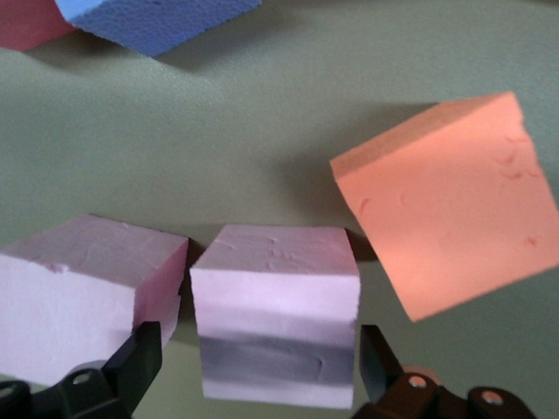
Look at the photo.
need width of the pink block @ (x=276, y=288)
2.4 in
Depth estimate for the pink block @ (x=276, y=288), please.
5.0 in
